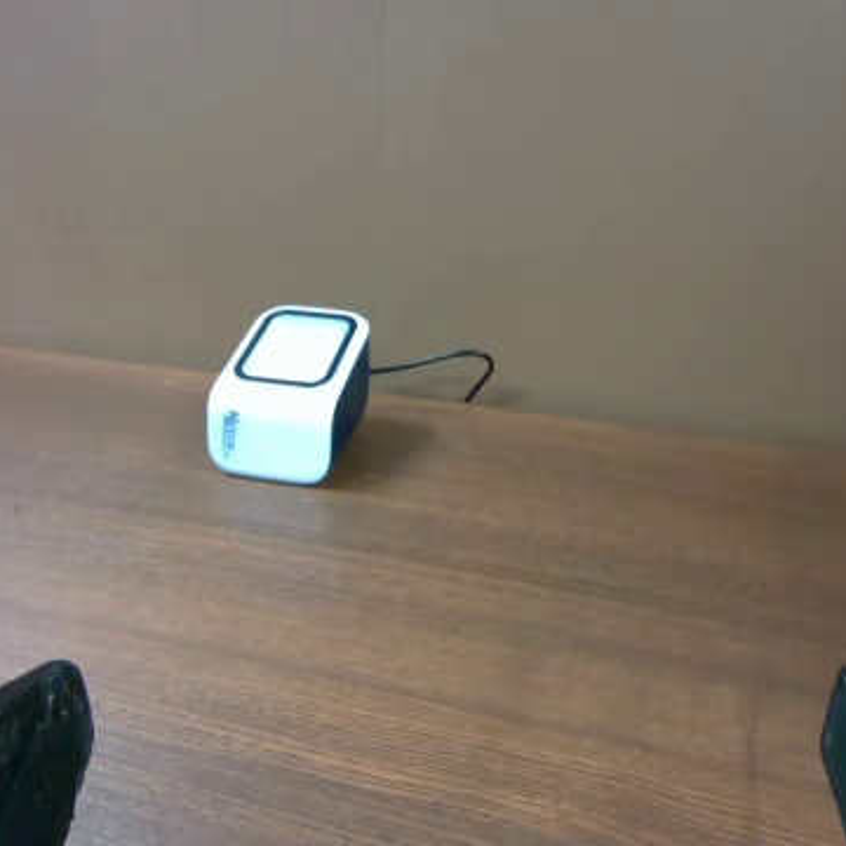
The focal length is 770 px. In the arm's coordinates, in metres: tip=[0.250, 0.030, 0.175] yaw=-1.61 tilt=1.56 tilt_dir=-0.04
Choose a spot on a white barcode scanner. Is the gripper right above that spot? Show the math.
White barcode scanner: pixel (290, 388)
Where the gripper would land: below the picture
Offset right in the picture ≈ -0.111 m
Offset up in the picture ≈ 0.402 m
Picture right, in the arm's axes = (cos(yaw), sin(yaw)) = (cos(-1.61), sin(-1.61)) = (-0.039, -0.999)
Picture up, in the arm's axes = (-sin(yaw), cos(yaw)) = (0.999, -0.039)
Move = offset right × picture right + offset up × picture up = -0.111 × (-0.039, -0.999) + 0.402 × (0.999, -0.039) = (0.406, 0.095) m
Goal = tip + move = (0.250, 0.030) + (0.406, 0.095) = (0.656, 0.125) m
Length of the move = √(0.406² + 0.095²) = 0.417 m
Lined up (within 0.02 m)? 0.417 ≥ 0.02, so no
